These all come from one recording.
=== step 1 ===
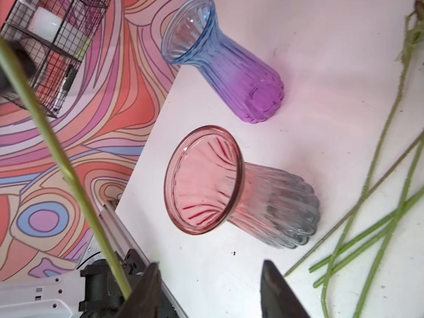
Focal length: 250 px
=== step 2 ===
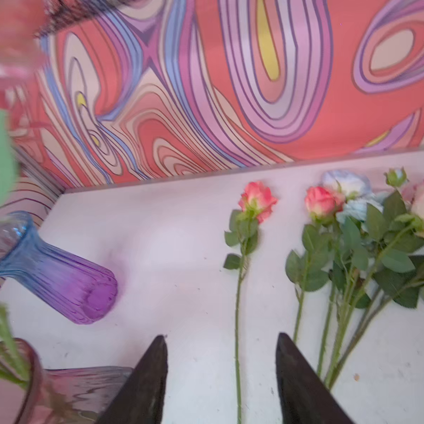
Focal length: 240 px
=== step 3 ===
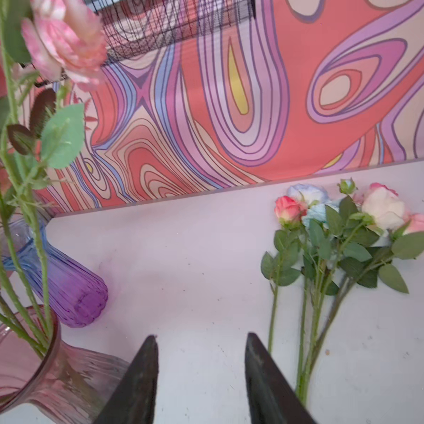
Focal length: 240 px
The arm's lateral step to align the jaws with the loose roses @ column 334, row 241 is 10 inches right.
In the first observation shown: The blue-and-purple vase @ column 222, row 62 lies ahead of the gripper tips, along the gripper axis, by 12 inches.
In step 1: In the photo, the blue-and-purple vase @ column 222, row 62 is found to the right of the gripper.
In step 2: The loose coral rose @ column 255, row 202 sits 15 inches from the gripper's fingertips.
